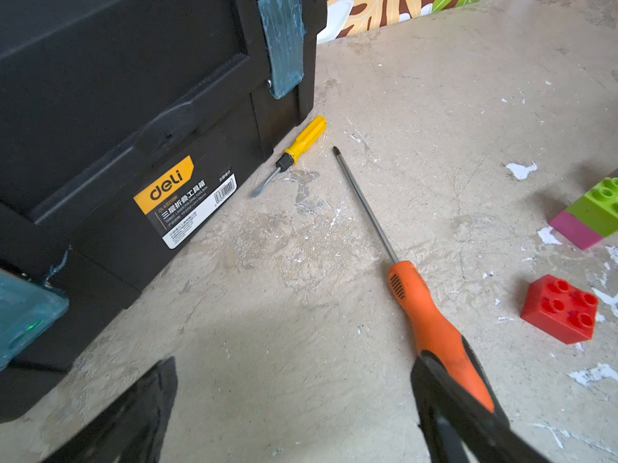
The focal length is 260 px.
the spot at pixel (554,279) depth (from camera):
19.9 centimetres
the spot at pixel (36,22) camera depth:
10.2 centimetres
the spot at pixel (292,330) depth (from camera):
20.3 centimetres
range delta the spot at pixel (533,105) minus the spot at pixel (279,223):
7.2 centimetres
